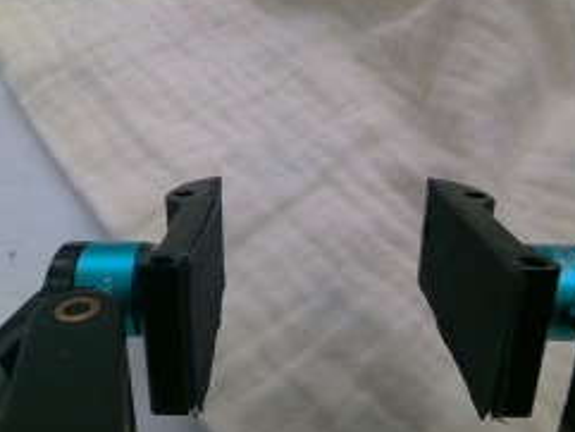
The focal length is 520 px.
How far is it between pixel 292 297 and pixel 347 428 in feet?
0.111

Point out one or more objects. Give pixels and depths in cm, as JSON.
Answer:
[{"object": "fabric", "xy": [330, 125], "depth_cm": 16.8}]

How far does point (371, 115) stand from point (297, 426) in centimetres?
9.9

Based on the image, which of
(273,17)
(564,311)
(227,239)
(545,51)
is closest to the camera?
(564,311)

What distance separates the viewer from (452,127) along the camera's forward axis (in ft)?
0.535

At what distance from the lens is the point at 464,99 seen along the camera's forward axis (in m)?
0.164

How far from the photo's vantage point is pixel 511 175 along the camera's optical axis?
156mm

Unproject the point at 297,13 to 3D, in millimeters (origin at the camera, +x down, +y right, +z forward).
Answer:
(-80, 4, 200)

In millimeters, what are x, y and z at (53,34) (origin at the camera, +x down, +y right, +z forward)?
(-70, -90, 192)

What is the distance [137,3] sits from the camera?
0.203 meters

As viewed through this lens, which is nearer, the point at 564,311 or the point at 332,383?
the point at 564,311

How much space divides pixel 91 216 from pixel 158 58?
0.227ft

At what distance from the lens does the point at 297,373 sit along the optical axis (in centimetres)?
12.5

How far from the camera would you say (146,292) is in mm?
73

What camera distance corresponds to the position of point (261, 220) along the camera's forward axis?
148 millimetres

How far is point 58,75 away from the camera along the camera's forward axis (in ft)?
0.592

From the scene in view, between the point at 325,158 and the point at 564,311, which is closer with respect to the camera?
the point at 564,311

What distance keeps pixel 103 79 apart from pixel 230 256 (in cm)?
8.6
